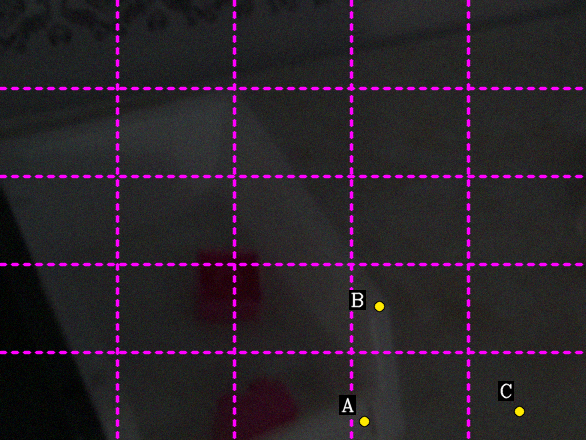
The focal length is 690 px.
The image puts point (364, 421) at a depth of 28.9cm.
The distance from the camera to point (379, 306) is 28.2cm.
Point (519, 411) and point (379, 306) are 12.2cm apart.
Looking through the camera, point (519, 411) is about 34.7cm away.
